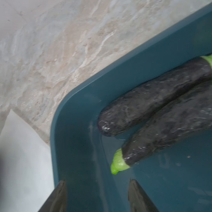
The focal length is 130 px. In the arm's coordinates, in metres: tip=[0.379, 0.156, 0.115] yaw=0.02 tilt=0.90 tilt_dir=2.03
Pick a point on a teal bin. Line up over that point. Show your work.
Teal bin: pixel (58, 128)
Going straight down, the gripper lands at: (131, 173)
Gap right in the picture ≈ -0.070 m
Gap up in the picture ≈ 0.050 m
Picture right, in the arm's axes = (cos(yaw), sin(yaw)) = (cos(0.02), sin(0.02)) = (1.000, 0.020)
Picture up, in the arm's axes = (-sin(yaw), cos(yaw)) = (-0.020, 1.000)
Move = gap right * picture right + gap up * picture up = -0.070 * (1.000, 0.020) + 0.050 * (-0.020, 1.000) = (-0.071, 0.049) m
New position = tip + move = (0.379, 0.156) + (-0.071, 0.049) = (0.308, 0.205) m
Distance to move = sqrt((-0.071)^2 + 0.049^2) = 0.086 m
Lined up already (within 0.02 m)? 0.086 >= 0.02, so no
